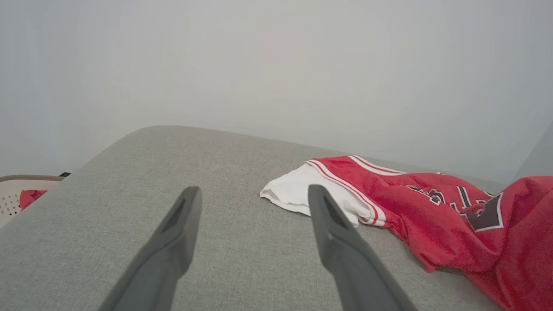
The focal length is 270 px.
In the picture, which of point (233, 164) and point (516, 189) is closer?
point (516, 189)

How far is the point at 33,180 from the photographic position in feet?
2.151

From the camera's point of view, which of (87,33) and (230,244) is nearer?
(230,244)

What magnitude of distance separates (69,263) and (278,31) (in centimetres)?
60.3

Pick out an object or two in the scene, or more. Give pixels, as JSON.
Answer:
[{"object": "garment", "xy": [456, 211]}]

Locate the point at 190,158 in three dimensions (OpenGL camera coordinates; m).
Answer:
(-0.139, -0.004, -0.426)

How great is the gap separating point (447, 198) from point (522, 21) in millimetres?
527

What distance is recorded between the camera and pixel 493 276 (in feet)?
0.899

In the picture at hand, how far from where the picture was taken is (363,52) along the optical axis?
0.656 metres

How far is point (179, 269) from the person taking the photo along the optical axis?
0.078 m

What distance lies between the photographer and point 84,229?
27.4cm

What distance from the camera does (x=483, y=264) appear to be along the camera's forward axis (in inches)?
10.68

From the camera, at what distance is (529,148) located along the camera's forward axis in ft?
2.429

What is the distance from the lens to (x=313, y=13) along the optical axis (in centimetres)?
62.3

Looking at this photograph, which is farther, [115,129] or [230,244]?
[115,129]

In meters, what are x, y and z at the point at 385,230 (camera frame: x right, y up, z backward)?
(0.133, -0.093, -0.333)

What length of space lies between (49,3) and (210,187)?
2.284 feet

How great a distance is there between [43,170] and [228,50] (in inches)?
27.99
